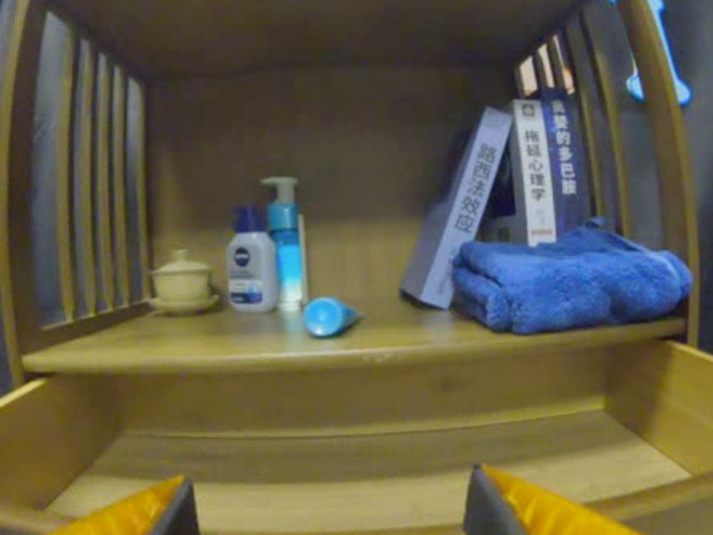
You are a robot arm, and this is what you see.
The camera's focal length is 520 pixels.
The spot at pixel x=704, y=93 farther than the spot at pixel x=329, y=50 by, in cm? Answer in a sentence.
From the camera, the spot at pixel x=704, y=93 is more distant than the spot at pixel x=329, y=50 by 20.0 cm.
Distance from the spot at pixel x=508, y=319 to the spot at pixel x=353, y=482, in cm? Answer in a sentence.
A straight line from the spot at pixel x=353, y=482 to the spot at pixel x=508, y=319 would be 18.6 cm long.
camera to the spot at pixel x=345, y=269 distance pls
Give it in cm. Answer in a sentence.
The camera is separated from the spot at pixel x=345, y=269 by 69.6 cm.
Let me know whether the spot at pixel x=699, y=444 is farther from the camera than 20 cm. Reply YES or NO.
YES
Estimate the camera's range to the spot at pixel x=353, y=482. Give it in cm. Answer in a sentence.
The distance between the camera and the spot at pixel x=353, y=482 comes out to 37.5 cm.
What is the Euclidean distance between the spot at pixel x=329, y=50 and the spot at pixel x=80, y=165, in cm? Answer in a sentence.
A string stretched from the spot at pixel x=329, y=50 to the spot at pixel x=80, y=165 would measure 34.8 cm.
